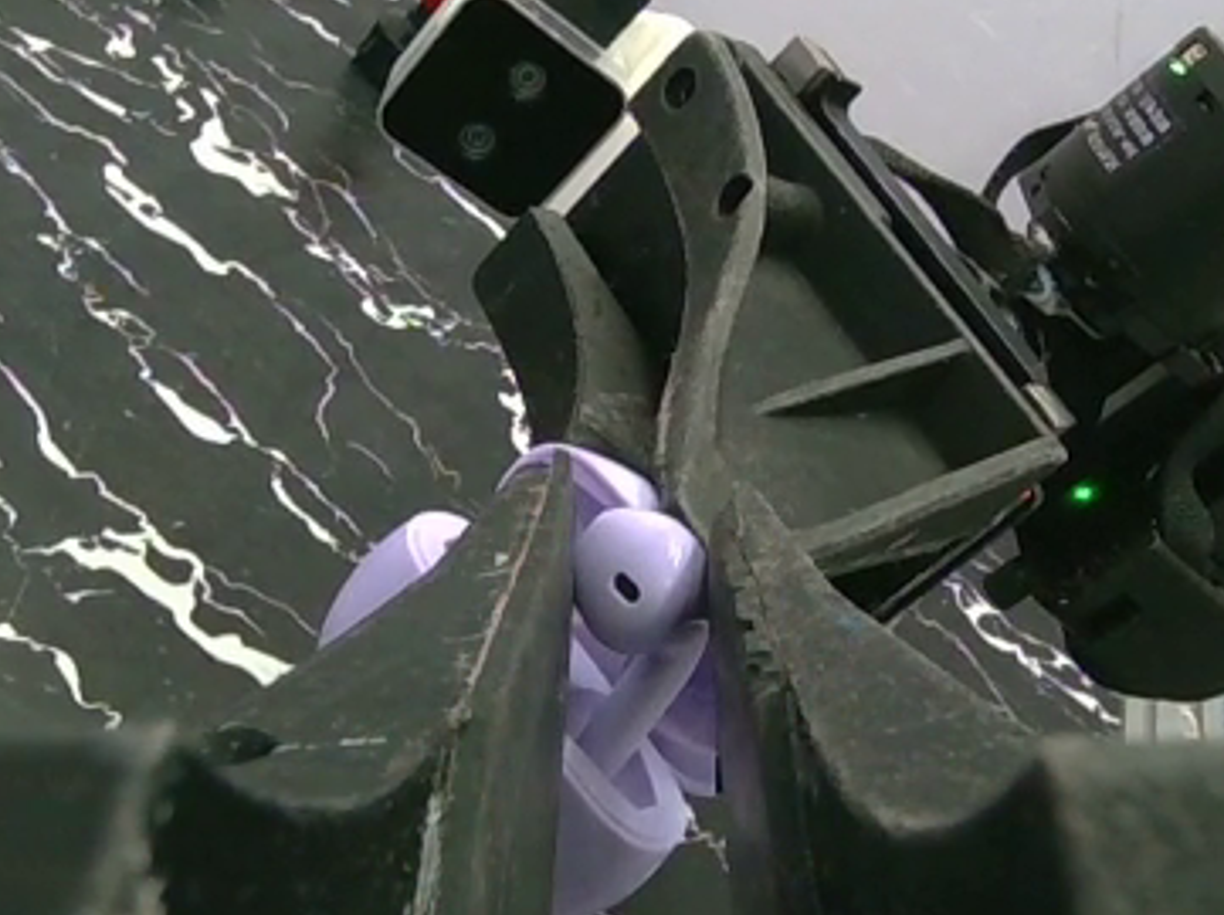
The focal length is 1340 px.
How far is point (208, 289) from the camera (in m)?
0.41
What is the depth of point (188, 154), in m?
0.46
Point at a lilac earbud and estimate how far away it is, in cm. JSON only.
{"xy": [635, 557], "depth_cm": 14.2}
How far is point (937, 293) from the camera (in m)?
0.22
